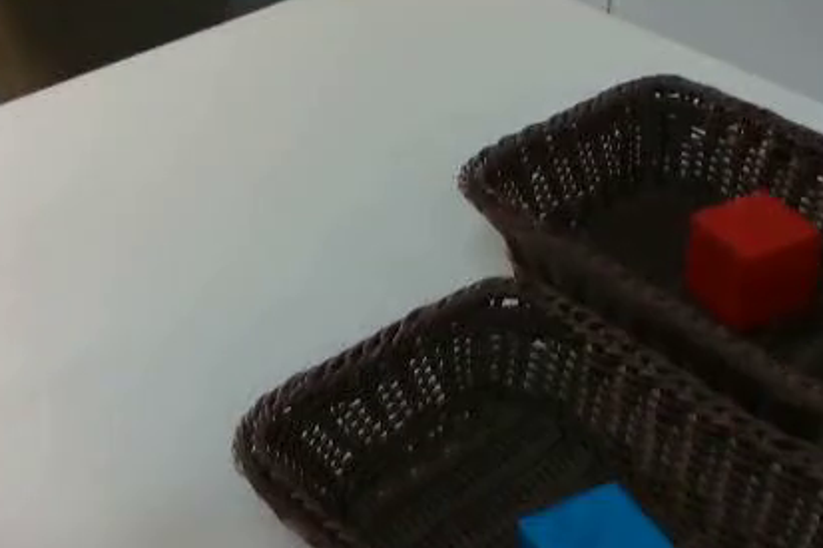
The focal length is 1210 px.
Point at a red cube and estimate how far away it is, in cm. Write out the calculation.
Position in the image: (754, 262)
Edges: (688, 283), (819, 239)
Apparent size = √((819 - 688)² + (283 - 239)²) = 138 px
Actual size ≈ 7.3 cm
Depth = focal length · actual size / apparent size = 1210 · 7.3 / 138 = 64.0 cm
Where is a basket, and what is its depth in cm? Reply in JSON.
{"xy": [403, 455], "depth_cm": 60.7}
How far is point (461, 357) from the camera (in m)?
0.63
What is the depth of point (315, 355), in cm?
69.2
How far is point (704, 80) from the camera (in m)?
0.92
